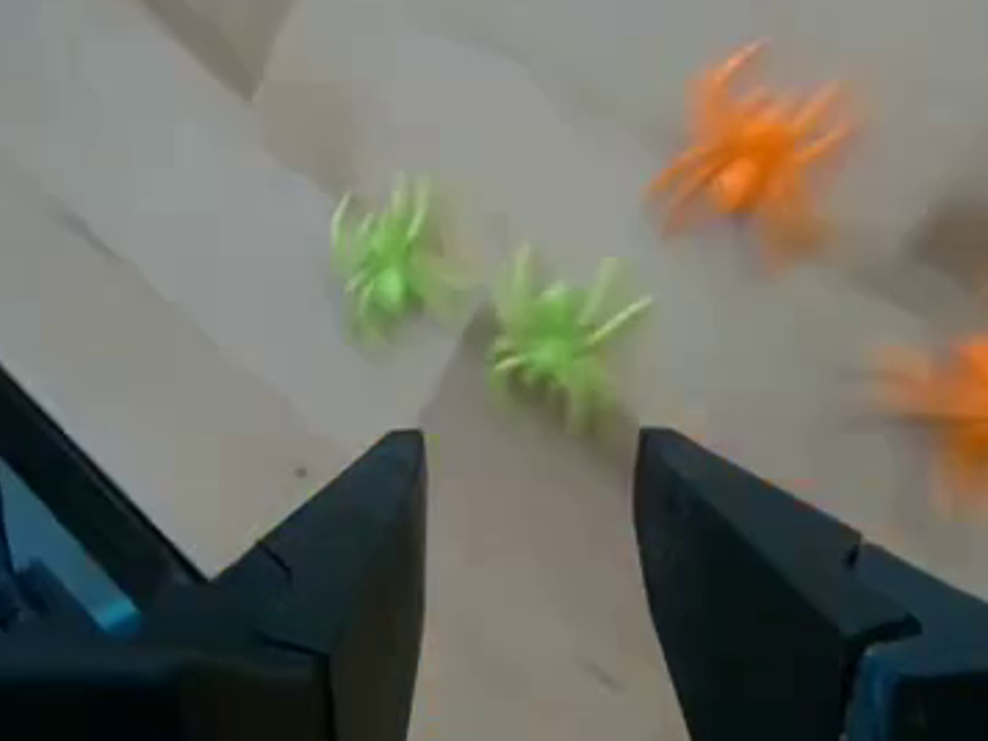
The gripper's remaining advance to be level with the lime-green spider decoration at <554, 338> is 0.06 m.
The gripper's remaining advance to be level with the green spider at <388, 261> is 0.08 m.
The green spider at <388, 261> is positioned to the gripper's left.
